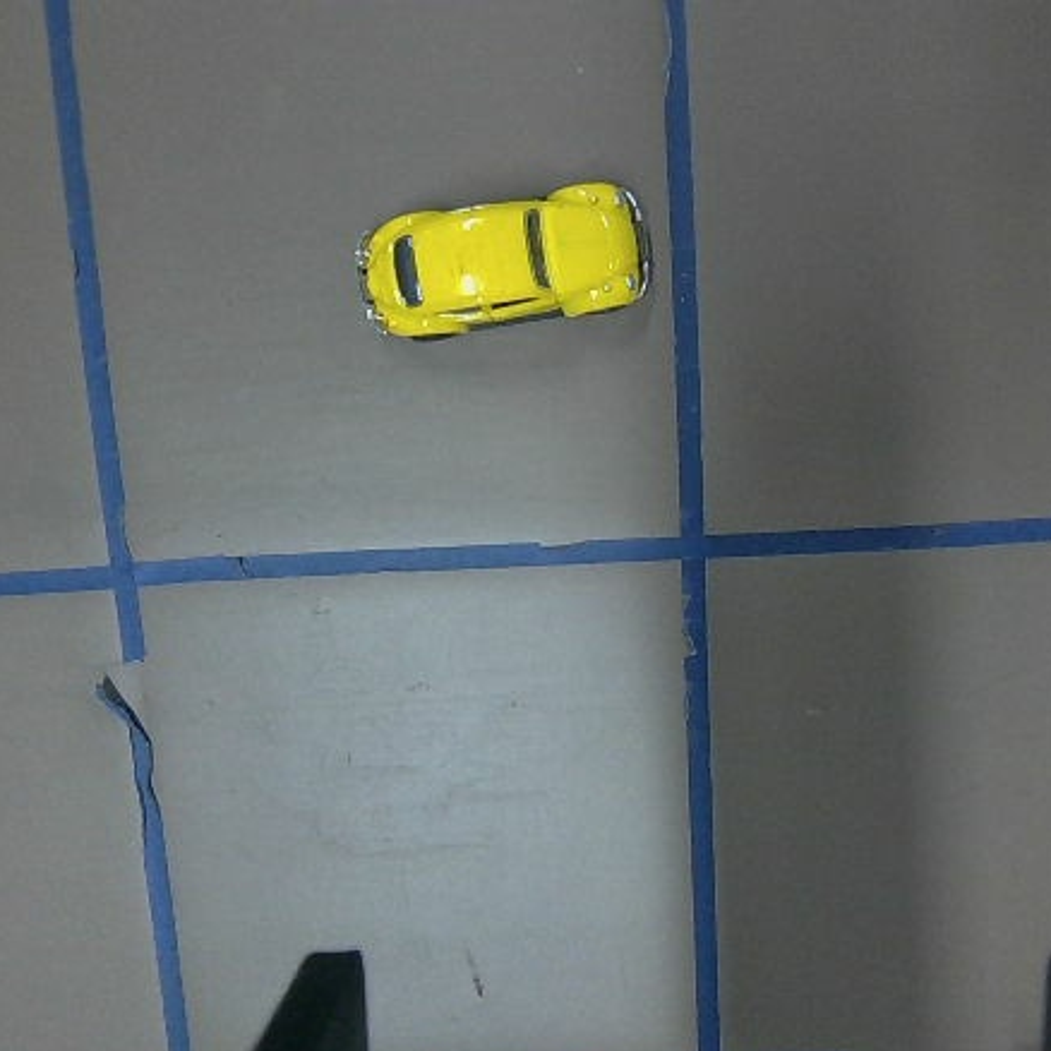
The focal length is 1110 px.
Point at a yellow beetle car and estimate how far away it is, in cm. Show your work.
Pixel: (442, 274)
Edge pixels: (360, 286), (646, 238)
Apparent size = √((646 - 360)² + (286 - 238)²) = 290 px
Physical size ≈ 11.3 cm
Depth = focal length × physical size / apparent size = 1110 × 11.3 / 290 = 43.3 cm
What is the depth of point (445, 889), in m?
0.494
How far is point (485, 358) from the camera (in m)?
0.455
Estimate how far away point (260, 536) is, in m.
0.468
